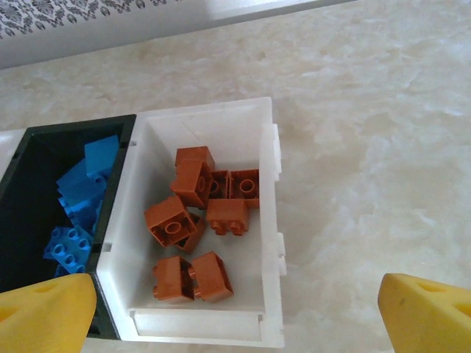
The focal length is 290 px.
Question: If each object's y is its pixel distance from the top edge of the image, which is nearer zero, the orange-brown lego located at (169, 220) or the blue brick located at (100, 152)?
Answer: The blue brick

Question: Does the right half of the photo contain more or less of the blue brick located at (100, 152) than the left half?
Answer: Less

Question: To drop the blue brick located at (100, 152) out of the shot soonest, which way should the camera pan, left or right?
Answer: Right

